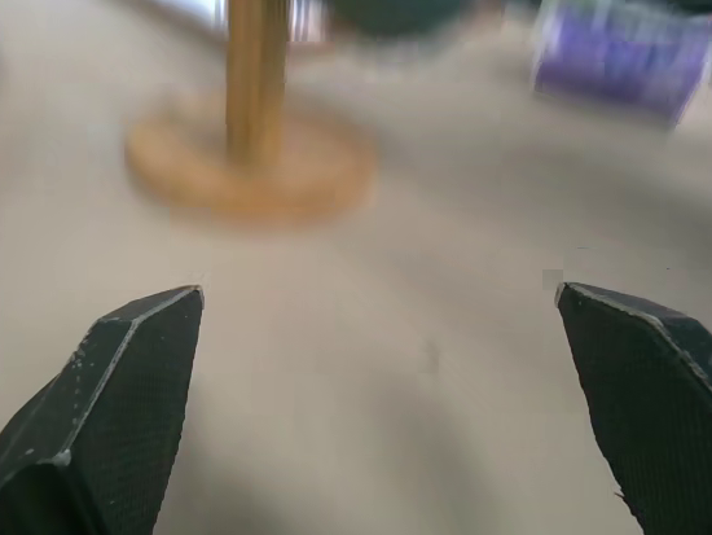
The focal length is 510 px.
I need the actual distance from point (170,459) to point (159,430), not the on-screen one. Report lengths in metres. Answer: 0.008 m.
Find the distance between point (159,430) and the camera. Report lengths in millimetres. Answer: 76 mm.
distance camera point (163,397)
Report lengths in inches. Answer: 3.1 in.
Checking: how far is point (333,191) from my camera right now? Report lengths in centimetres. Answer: 23.1 cm.
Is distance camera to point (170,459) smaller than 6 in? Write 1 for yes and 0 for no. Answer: 1
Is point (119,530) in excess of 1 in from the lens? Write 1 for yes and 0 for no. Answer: 1
